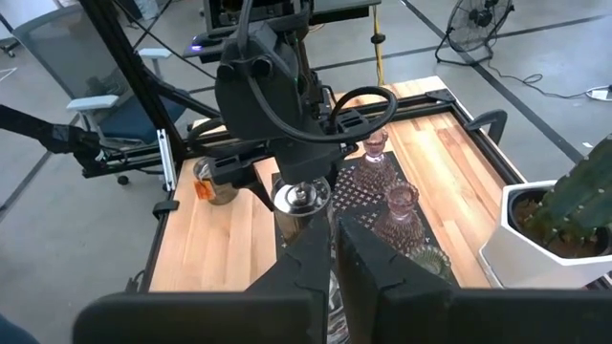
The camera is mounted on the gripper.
If I'm looking through this camera, how far away is the spot at (40, 108)?
1. 1.44 meters 2. 2.93 meters
2
The spot at (487, 178) closer than 2 meters to the lens?
1. Yes 2. No
1
Can you see whether the spot at (515, 142) or the spot at (279, 111) is farther from the camera?
1. the spot at (515, 142) 2. the spot at (279, 111)
1
Between the spot at (431, 55) and the spot at (146, 247), which is further from where the shot was taken?
1. the spot at (431, 55) 2. the spot at (146, 247)
1
Give the depth of the spot at (119, 187) relative to the camera.
1. 3.58 meters 2. 2.14 meters
2
How far is the spot at (119, 187) to the spot at (40, 108)?
1. 1.63 meters 2. 2.38 meters
1
